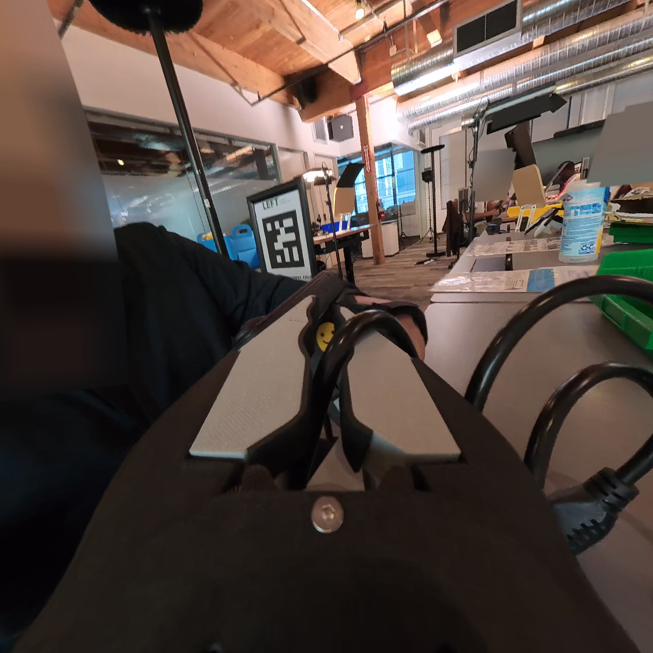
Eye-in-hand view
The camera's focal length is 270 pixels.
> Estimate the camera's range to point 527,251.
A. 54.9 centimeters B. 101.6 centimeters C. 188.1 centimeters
B.
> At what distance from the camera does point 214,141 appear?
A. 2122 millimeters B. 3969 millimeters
B.
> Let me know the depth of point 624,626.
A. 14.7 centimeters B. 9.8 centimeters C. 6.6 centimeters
A.
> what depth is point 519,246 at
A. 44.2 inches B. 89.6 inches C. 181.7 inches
A.
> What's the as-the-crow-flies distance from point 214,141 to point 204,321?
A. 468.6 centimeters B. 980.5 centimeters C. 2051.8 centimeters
A.
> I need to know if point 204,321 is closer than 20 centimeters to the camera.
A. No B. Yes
A.
